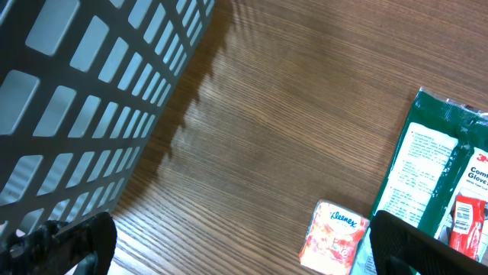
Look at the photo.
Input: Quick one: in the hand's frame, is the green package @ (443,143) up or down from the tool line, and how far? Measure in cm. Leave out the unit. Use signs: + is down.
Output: 5.6
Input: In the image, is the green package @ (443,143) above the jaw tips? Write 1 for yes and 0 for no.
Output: 1
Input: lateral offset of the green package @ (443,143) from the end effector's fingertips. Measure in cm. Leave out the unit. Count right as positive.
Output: 22.5
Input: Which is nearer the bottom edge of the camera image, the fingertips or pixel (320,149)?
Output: the fingertips
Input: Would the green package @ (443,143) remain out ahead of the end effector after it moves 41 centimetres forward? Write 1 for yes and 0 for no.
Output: 0
